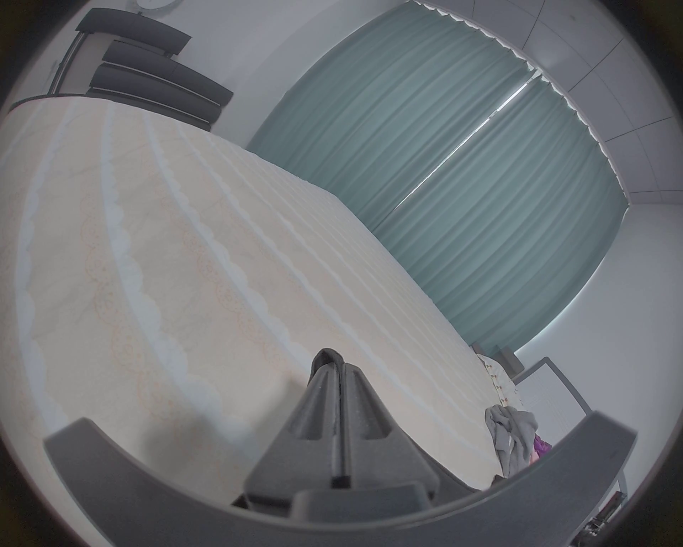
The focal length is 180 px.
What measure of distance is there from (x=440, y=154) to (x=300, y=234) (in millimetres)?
1449

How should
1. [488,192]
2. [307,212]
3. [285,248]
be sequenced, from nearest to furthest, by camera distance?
[285,248] → [307,212] → [488,192]

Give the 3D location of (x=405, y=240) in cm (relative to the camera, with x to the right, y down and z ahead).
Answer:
(49.6, -26.1, 137.5)

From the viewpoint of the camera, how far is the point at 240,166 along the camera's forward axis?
0.33 m

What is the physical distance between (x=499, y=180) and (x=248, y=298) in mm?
1731

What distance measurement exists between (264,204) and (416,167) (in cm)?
137.3

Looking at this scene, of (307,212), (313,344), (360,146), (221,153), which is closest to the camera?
(313,344)

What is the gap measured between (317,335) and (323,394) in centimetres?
10.4

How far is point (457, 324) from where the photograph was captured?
4.529 ft

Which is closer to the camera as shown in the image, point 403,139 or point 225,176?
point 225,176

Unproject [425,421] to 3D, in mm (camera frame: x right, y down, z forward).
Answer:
(107, 187, 183)

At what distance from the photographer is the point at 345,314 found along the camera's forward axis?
9.16 inches

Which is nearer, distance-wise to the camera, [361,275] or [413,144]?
[361,275]

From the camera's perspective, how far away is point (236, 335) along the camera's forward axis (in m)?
0.11

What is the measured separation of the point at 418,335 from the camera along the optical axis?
15.48 inches

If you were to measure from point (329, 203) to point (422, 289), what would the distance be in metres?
1.04

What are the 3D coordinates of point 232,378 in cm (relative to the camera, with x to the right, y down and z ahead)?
(-6.5, 6.2, 9.1)

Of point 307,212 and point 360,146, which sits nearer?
point 307,212

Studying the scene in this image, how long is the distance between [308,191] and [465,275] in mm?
1307

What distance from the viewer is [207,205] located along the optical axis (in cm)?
17.2

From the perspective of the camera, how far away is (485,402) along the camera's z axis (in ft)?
1.47

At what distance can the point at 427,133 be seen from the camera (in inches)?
44.73

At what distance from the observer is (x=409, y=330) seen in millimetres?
373
